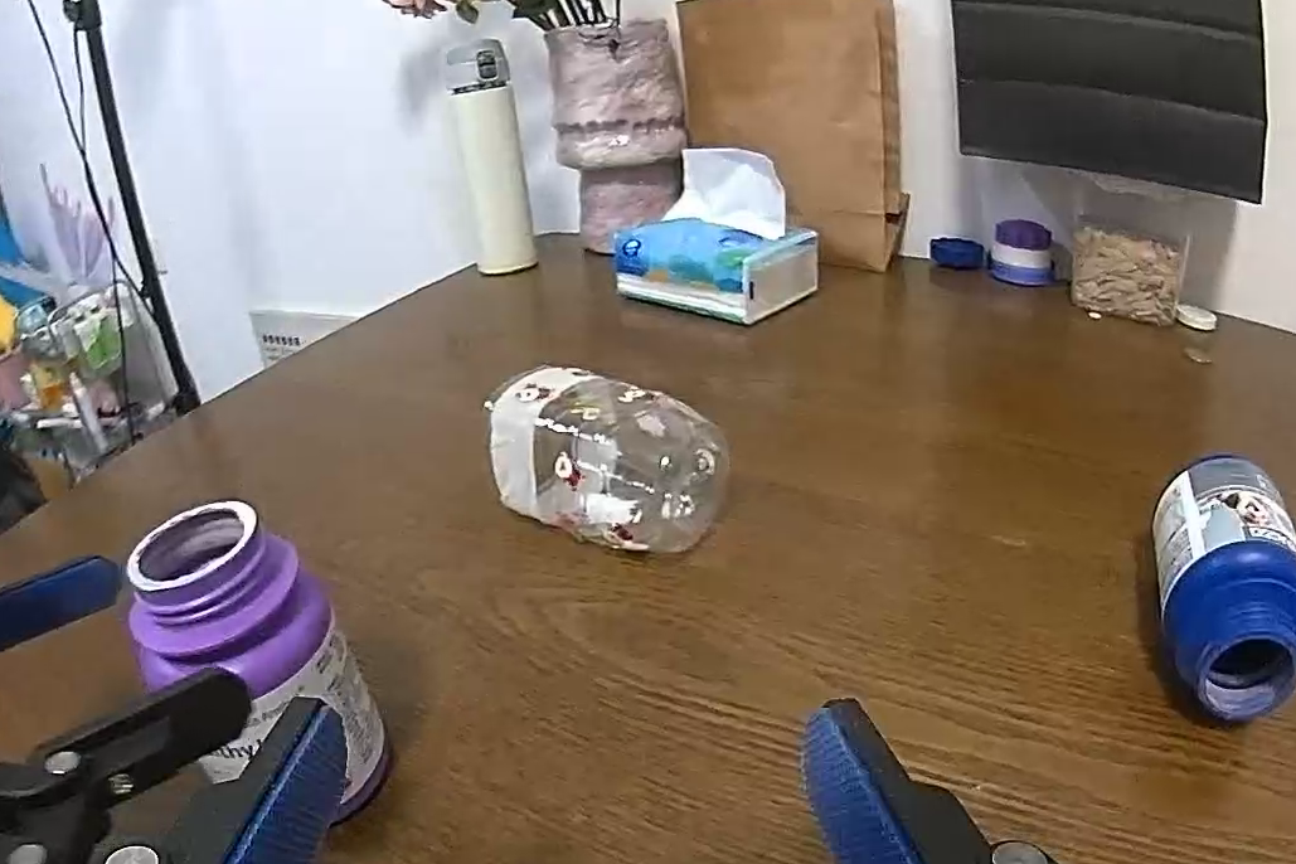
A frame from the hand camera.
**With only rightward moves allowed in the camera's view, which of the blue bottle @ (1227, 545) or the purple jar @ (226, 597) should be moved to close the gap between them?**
The purple jar.

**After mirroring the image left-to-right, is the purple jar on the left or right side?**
Right.

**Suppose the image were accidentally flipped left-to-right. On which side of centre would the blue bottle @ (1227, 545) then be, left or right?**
Left.

